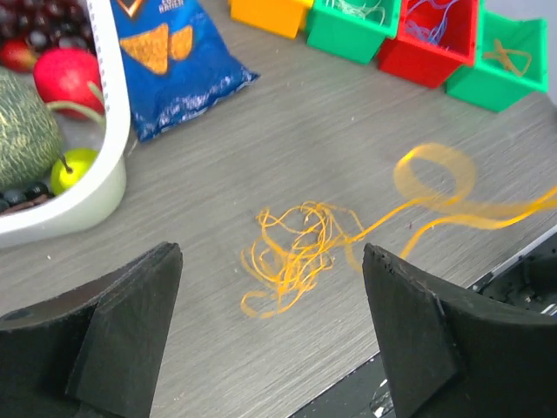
the green bin at pixel (349, 37) horizontal side vs hand: Right.
distance, fingertips to the yellow bin at pixel (281, 17): 44.6 centimeters.
depth reading for the green bin at pixel (349, 37): 48.8 centimeters.
